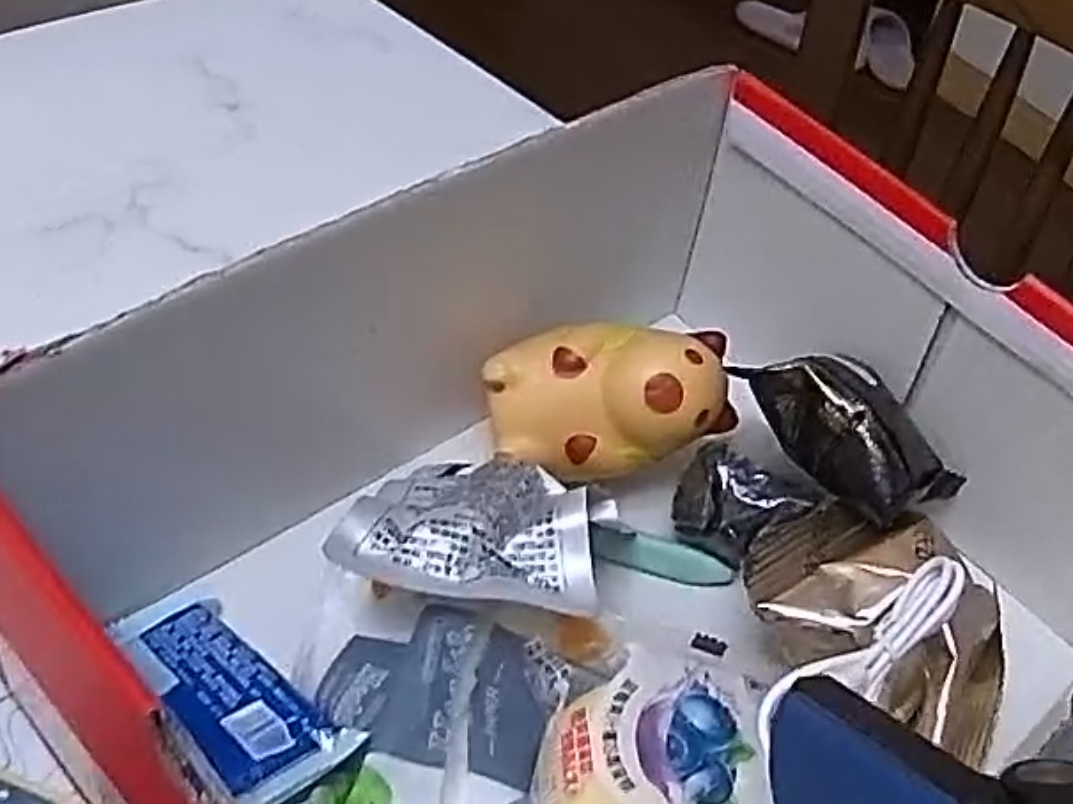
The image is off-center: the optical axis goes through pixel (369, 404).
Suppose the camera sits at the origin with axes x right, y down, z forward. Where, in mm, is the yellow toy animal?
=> (75, 7, 387)
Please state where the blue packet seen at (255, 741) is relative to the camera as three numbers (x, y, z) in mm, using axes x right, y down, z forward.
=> (-22, 88, 309)
